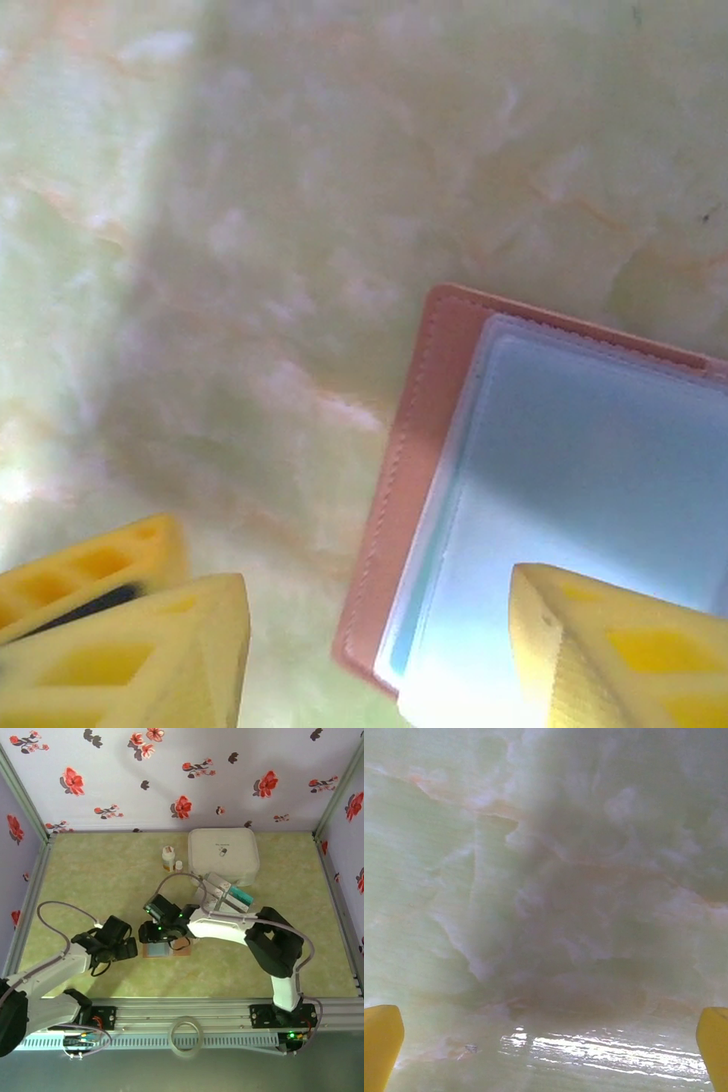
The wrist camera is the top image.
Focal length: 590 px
Does the direction the gripper faces take it within 22 mm of the brown card holder seen at 605,486?
A: Yes
B: No
B: No

distance from camera to the brown card holder seen at 605,486?
A: 57 mm
B: 242 mm
C: 496 mm
D: 118 mm
D: 118 mm

